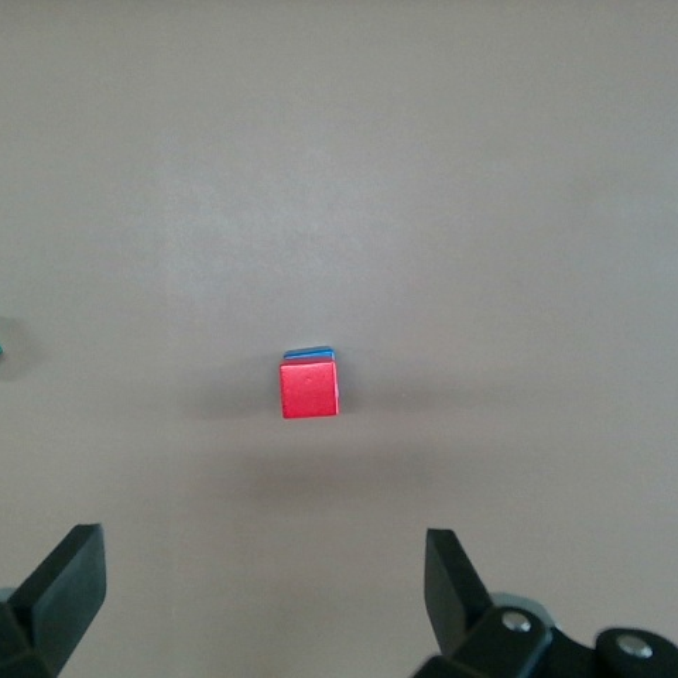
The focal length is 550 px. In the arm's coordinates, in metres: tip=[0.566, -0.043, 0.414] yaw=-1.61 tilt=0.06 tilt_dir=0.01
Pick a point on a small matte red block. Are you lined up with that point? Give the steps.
Small matte red block: at (310, 394)
Spot straight below the gripper: (291, 390)
Offset right in the picture ≈ 0.016 m
Offset up in the picture ≈ -0.004 m
Picture right, in the arm's axes = (cos(yaw), sin(yaw)) = (cos(-1.61), sin(-1.61)) = (-0.039, -0.999)
Picture up, in the arm's axes = (-sin(yaw), cos(yaw)) = (0.999, -0.039)
Move = offset right × picture right + offset up × picture up = 0.016 × (-0.039, -0.999) + (-0.004) × (0.999, -0.039) = (-0.005, -0.016) m
New position = tip + move = (0.566, -0.043) + (-0.005, -0.016) = (0.561, -0.059) m
Length of the move = √((-0.005)² + (-0.016)²) = 0.017 m
Lined up (within 0.02 m)? 0.017 < 0.02, so yes
